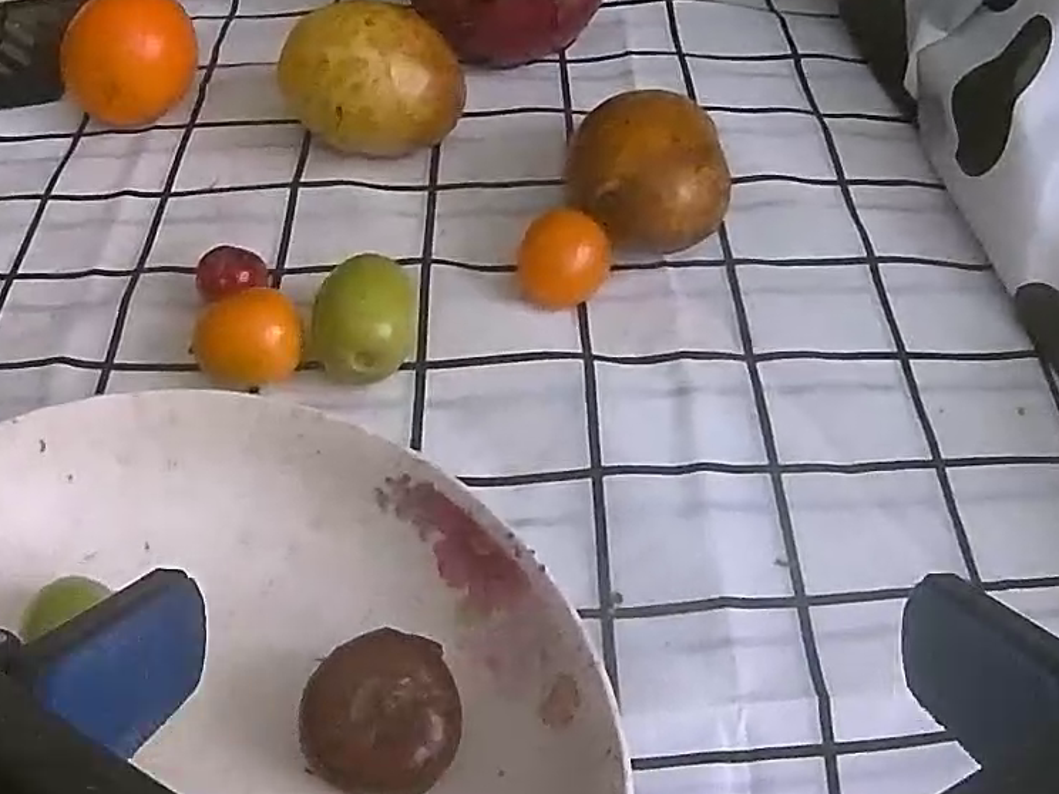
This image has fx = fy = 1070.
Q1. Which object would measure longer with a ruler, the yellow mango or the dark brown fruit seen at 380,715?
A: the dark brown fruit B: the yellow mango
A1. B

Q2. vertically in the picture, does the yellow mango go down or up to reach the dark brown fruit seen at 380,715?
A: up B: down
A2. B

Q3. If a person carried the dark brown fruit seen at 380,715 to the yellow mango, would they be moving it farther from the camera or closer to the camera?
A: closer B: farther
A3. B

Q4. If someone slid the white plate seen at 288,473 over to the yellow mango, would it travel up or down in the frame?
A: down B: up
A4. B

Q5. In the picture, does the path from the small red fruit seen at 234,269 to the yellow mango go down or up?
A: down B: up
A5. B

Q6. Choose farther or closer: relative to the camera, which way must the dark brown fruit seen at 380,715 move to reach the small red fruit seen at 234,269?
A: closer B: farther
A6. B

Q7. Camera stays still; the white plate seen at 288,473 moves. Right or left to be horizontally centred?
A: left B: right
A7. B

